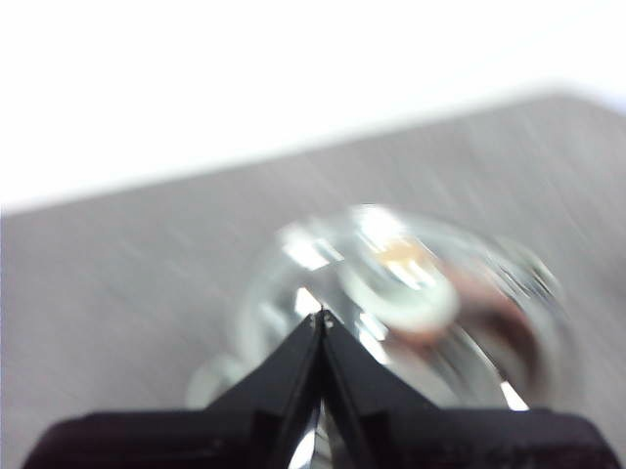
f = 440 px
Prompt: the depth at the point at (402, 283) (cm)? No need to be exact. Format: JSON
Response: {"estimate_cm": 28}

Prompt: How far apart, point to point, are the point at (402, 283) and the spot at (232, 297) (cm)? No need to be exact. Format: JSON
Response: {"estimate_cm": 30}

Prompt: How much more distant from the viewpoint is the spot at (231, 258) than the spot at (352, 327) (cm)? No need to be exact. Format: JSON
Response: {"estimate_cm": 21}

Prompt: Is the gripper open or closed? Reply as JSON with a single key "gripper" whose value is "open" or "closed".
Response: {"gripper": "closed"}

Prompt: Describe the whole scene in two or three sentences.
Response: A blurry, shiny silver round container, which looks like a metal pot or bowl, sits on a grey surface with some pale, orange and reddish-brown shapes in it. Dark gripper parts come up from the bottom edge, and the background at the top is bright white.

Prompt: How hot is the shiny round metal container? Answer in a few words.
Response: Can't tell from the photo.

